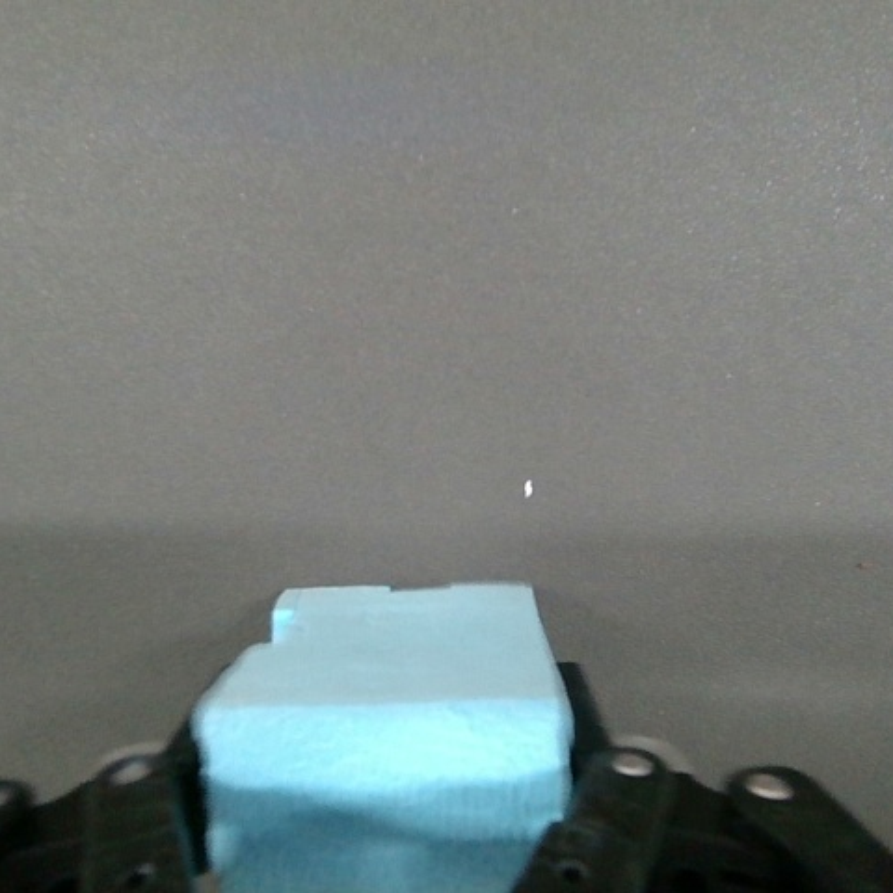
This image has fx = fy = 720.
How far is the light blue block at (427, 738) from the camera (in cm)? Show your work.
Physical size ≈ 6.0 cm
Endpoints: (196, 738), (570, 738)
Apparent size = 570 - 196 = 374 px
Distance = focal length * physical size / apparent size = 720 * 6.0 / 374 = 11.6 cm
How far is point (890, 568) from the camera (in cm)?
17.0
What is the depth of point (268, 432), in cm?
16.4
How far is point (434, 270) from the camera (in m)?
0.161
